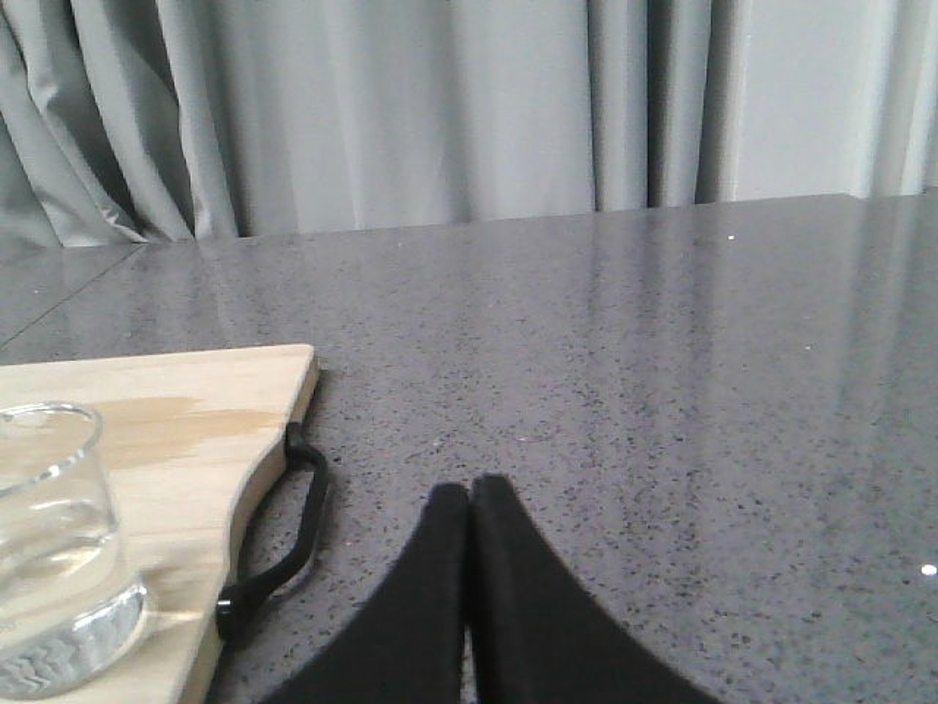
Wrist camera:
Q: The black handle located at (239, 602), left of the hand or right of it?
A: Left, judging by the image.
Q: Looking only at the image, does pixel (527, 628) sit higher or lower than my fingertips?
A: Pixel (527, 628) is lower in the image.
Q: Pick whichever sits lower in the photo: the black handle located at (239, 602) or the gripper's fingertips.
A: In the photo, the black handle located at (239, 602) appears lower than the gripper's fingertips.
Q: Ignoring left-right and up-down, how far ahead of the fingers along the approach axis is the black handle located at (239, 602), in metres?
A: 0.079 m or so.
